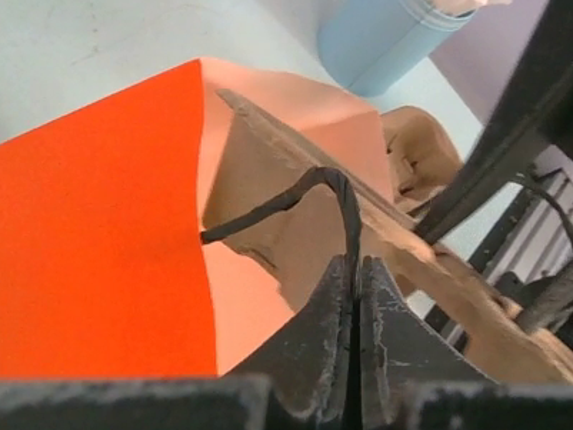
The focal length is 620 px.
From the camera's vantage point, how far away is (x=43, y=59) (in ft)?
1.773

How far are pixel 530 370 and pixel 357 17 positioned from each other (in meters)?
0.523

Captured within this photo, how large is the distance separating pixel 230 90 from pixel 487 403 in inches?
7.49

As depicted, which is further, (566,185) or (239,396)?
(566,185)

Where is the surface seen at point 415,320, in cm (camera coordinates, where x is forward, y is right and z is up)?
(10.0, 2.1, -1.7)

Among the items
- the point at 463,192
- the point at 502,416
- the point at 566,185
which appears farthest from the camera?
the point at 566,185

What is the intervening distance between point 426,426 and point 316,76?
2.180 ft

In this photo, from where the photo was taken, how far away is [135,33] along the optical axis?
0.589m

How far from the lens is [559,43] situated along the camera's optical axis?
0.166 m

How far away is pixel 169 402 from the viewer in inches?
1.36

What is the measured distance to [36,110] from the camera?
1.716 feet

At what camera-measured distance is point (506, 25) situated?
759 millimetres

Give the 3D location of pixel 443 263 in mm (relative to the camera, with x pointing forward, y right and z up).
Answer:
(178, 47, -14)

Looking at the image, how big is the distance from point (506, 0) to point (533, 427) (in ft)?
2.010

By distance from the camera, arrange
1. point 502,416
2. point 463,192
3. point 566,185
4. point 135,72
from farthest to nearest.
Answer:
point 566,185 > point 135,72 > point 463,192 > point 502,416

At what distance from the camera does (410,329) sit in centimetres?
9.6

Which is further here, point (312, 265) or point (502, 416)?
point (312, 265)

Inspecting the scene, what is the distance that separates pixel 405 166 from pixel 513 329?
1.520ft

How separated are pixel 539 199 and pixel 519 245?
93 millimetres

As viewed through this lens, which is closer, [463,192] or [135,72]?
[463,192]

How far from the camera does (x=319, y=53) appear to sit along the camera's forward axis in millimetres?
690

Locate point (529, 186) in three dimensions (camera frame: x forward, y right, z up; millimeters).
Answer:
(789, 326, 38)

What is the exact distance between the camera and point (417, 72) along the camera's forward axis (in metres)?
0.757
